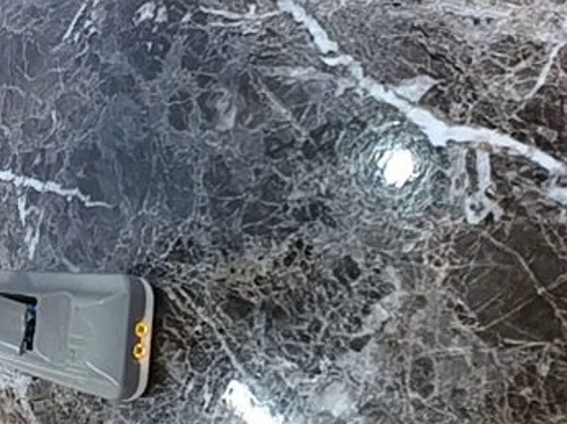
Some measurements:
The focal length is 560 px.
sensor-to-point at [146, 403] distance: 8.1 in.
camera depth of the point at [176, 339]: 8.0 in.
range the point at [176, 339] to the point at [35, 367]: 2.8 in.
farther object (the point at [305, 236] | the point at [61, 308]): The point at [61, 308].
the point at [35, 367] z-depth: 8.7 in.
